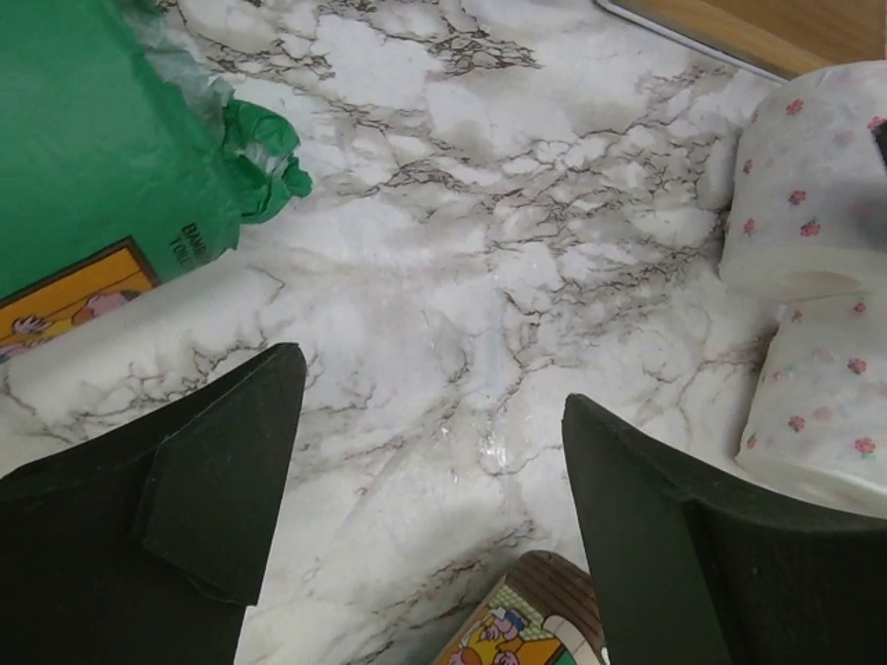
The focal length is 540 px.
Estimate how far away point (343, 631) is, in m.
0.26
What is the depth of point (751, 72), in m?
0.39
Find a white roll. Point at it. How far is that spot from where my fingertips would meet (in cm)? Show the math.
Where the fingertips would meet: at (423, 407), depth ≈ 14.9 cm
White roll: at (808, 215), depth ≈ 29.8 cm
Forward = object depth − fingertip depth = 29.8 − 14.9 = 14.9 cm
Right of the fingertips ≈ 20.7 cm
Down from the fingertips ≈ -8.7 cm
Total distance = √(forward² + right² + down²) = √(14.9² + 20.7² + (-8.7)²) = 26.9 cm
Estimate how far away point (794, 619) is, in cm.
6.3
